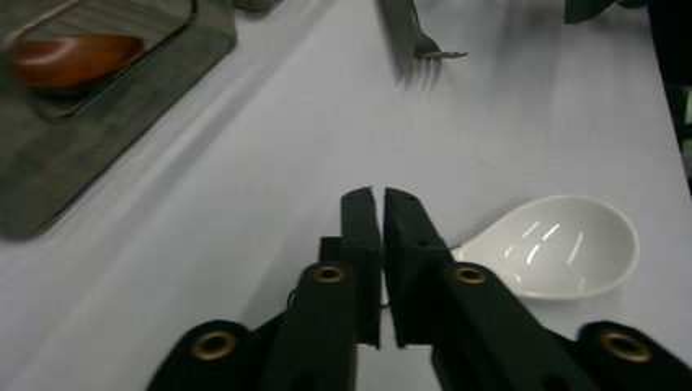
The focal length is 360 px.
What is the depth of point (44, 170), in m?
0.12
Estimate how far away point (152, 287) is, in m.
0.13
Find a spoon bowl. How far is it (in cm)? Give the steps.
Location: (563, 245)
Edges: (456, 248), (638, 248)
Apparent size = 638 - 456 = 182 px
Actual size ≈ 6.8 cm
Depth = focal length * actual size / apparent size = 360 * 6.8 / 182 = 13.5 cm
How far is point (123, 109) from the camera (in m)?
0.15
